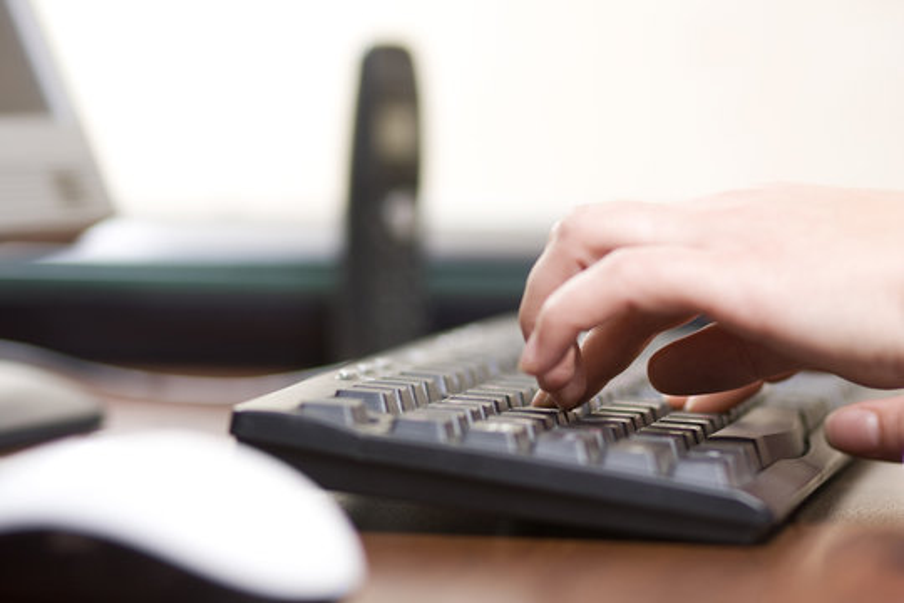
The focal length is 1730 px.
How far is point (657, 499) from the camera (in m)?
0.476
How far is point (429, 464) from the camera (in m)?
0.490
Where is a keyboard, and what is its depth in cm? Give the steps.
Pixel: (548, 451)
Opposite edges: (236, 411), (839, 466)
Apparent span = sqrt((839 - 236)^2 + (466 - 411)^2) = 606 px
True span: about 17.5 cm
Distance from the camera = focal length * true span / apparent span = 1730 * 17.5 / 606 = 50.0 cm
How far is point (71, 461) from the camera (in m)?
0.438
